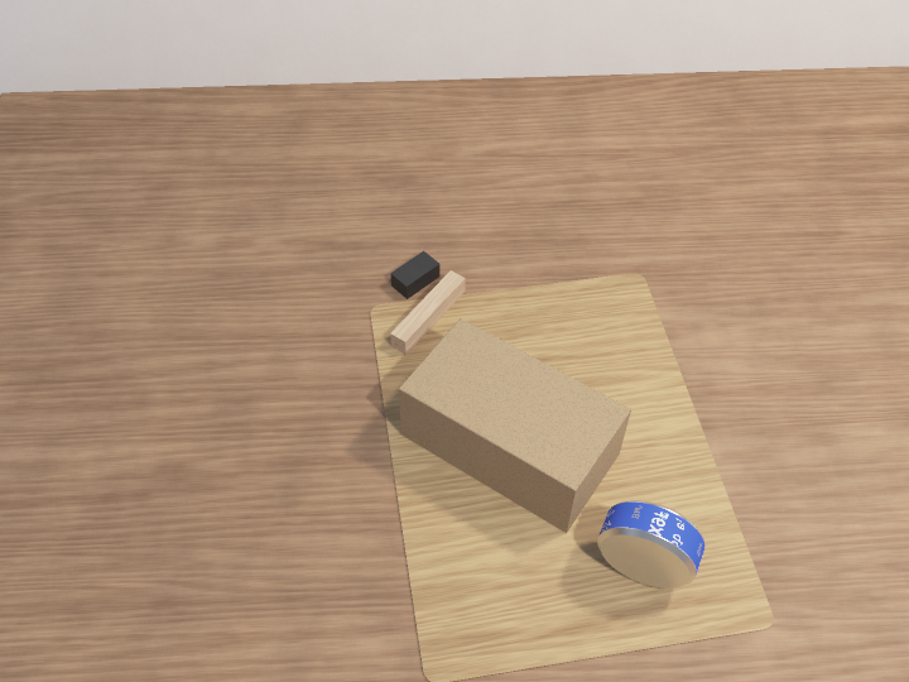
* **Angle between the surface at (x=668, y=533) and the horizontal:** 14 degrees
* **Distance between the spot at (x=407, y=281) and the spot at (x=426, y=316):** 5 cm
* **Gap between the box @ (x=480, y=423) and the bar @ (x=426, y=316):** 5 cm
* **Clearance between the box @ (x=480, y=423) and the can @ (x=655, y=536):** 3 cm
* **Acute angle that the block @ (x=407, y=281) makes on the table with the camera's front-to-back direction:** 46 degrees
